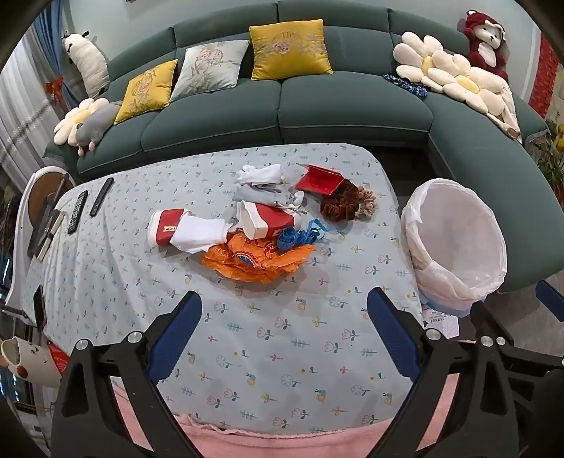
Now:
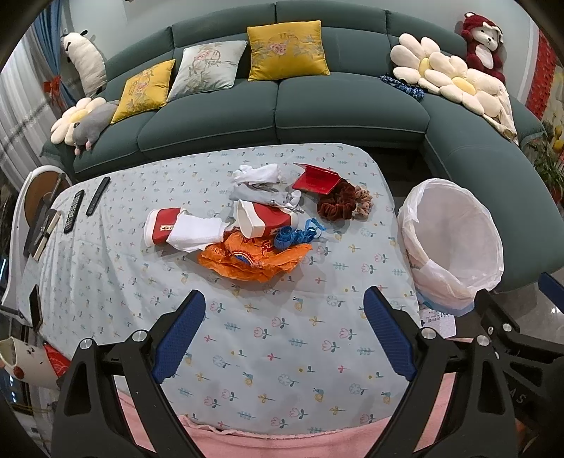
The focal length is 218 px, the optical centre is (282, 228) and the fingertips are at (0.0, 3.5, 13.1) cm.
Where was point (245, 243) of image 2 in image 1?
[248, 244]
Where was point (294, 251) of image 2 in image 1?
[297, 252]
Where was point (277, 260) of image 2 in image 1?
[280, 262]
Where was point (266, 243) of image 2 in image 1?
[269, 245]
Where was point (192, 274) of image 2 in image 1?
[195, 275]
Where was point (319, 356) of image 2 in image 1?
[321, 357]
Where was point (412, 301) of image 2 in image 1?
[415, 302]
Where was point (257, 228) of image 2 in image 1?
[260, 230]
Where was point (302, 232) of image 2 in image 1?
[305, 233]
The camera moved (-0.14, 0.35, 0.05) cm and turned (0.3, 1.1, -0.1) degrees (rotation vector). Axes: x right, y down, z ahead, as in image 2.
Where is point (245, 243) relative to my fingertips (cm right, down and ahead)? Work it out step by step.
Same point in image 1: (248, 244)
Lens distortion: small
Corrected for the turn = (248, 244) rotated by (-0.3, -1.1, 0.1) degrees = (244, 245)
Parallax in y = 245 − 243 = 2 px, too small to triangulate
Estimated depth ≈ 31.6 cm
Right of the camera = (x − centre x) × depth / focal length = (245 − 282) × 31.6 / 218 = -5.4 cm
Down from the camera = (y − centre y) × depth / focal length = (243 − 228) × 31.6 / 218 = 2.2 cm
From the fingertips = (right, down, depth) − fingertips = (-5.4, 2.2, 31.6) − (0.0, 3.5, 13.1) = (-5.4, -1.3, 18.5) cm
Between the fingers? no
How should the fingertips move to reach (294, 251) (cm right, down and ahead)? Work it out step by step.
Same point in image 1: (297, 252)
Lens distortion: small
Corrected for the turn = (297, 252) rotated by (-0.3, -1.1, 0.1) degrees = (293, 253)
Parallax in y = 253 − 251 = 2 px, too small to triangulate
Estimated depth ≈ 29.6 cm
Right of the camera = (x − centre x) × depth / focal length = (294 − 282) × 29.6 / 218 = 1.6 cm
Down from the camera = (y − centre y) × depth / focal length = (251 − 228) × 29.6 / 218 = 3.1 cm
From the fingertips = (right, down, depth) − fingertips = (1.6, 3.1, 29.6) − (0.0, 3.5, 13.1) = (1.6, -0.4, 16.5) cm
Between the fingers? no
